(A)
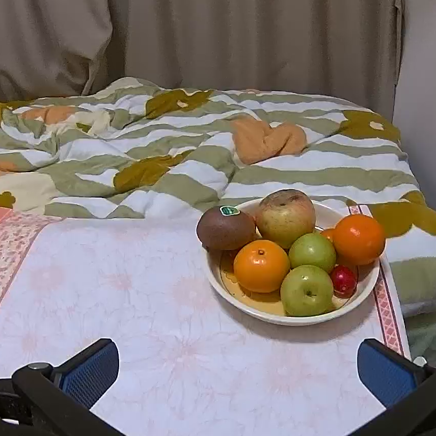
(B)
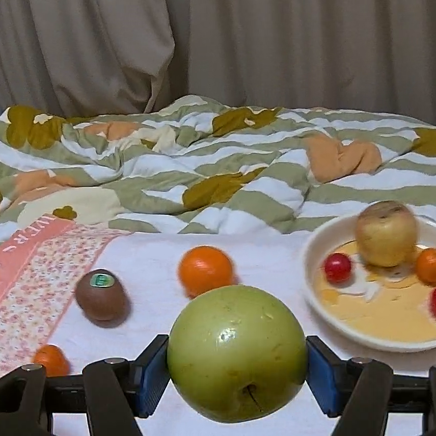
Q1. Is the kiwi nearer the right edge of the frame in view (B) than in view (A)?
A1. No

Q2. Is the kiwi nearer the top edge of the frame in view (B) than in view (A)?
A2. No

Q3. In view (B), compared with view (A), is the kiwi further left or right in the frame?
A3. Left

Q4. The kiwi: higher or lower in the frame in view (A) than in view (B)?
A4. Higher

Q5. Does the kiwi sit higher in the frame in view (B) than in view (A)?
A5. No

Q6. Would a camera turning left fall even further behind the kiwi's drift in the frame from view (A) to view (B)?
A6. No

